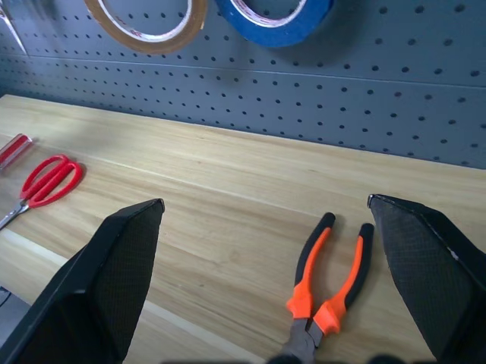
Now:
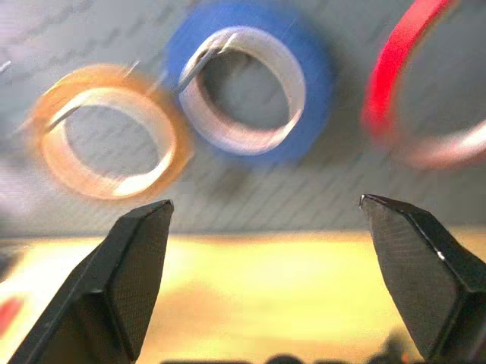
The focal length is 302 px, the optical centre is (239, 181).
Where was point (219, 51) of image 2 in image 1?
out of view
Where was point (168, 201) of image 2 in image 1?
on the gripper
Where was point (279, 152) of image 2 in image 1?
[283, 35]
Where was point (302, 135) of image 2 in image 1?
[305, 20]
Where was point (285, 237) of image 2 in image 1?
[269, 138]
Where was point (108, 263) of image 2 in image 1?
on the gripper
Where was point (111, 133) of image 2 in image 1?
out of view
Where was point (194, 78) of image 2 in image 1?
out of view
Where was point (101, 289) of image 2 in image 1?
on the gripper
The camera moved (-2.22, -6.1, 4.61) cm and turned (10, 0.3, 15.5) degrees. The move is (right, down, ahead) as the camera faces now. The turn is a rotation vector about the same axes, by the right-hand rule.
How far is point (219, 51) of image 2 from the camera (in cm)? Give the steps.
Same point in image 1: out of view, so can't triangulate
Depth ≈ 18.5 cm
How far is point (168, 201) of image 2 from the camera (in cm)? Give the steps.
Same point in image 1: it moves with the camera, so can't triangulate
Depth ≈ 10.4 cm
